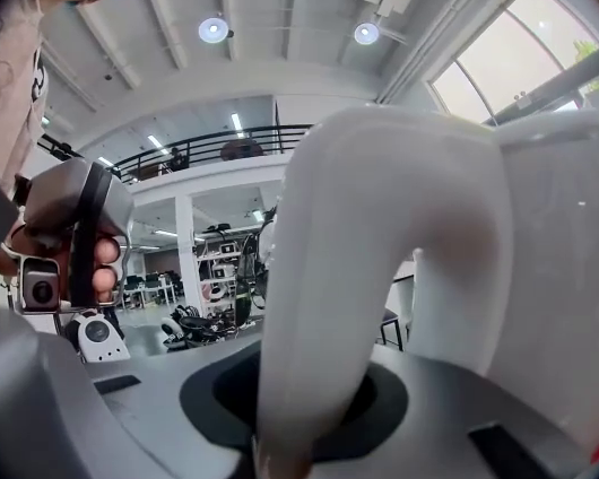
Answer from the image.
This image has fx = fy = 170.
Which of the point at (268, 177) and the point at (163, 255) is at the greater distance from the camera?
The point at (163, 255).

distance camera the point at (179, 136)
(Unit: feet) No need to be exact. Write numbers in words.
Fourteen feet.

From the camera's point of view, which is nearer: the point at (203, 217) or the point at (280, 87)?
The point at (280, 87).

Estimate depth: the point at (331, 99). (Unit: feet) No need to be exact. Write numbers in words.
Eleven feet.

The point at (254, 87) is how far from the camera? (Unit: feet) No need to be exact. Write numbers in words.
Ten feet.

